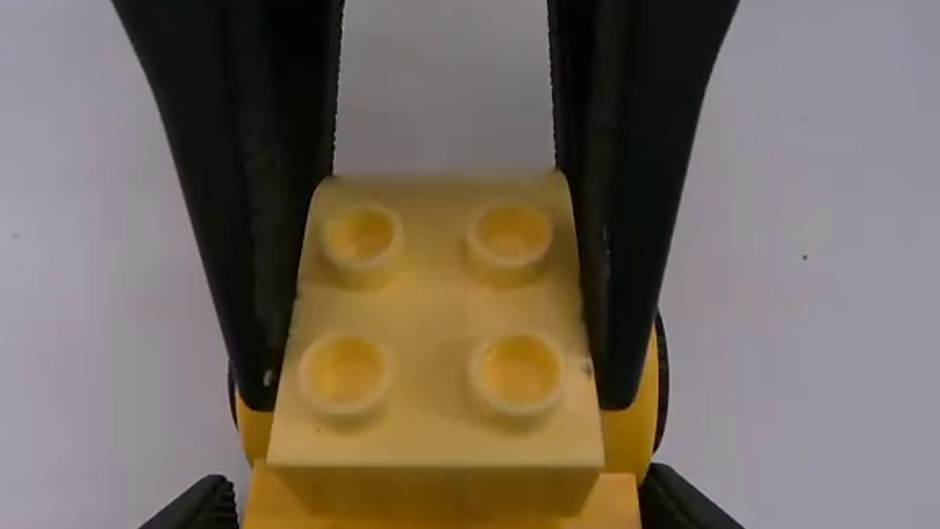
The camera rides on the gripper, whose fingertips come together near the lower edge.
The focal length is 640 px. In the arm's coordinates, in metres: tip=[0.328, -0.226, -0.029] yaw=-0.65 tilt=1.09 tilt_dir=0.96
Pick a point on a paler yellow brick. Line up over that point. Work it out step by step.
Paler yellow brick: at (441, 367)
Where the gripper would land: (433, 506)
Offset right in the image ≈ 0.004 m
Offset up in the image ≈ 0.006 m
Image right, in the arm's axes = (cos(yaw), sin(yaw)) = (cos(-0.65), sin(-0.65)) = (0.796, -0.605)
Image up, in the arm's axes = (-sin(yaw), cos(yaw)) = (0.605, 0.796)
Move = offset right × image right + offset up × image up = 0.004 × (0.796, -0.605) + 0.006 × (0.605, 0.796) = (0.007, 0.002) m
Goal = tip + move = (0.328, -0.226) + (0.007, 0.002) = (0.335, -0.224) m
Distance to move = √(0.007² + 0.002²) = 0.007 m
Lined up before moving (within 0.02 m)? 0.007 < 0.02, so yes
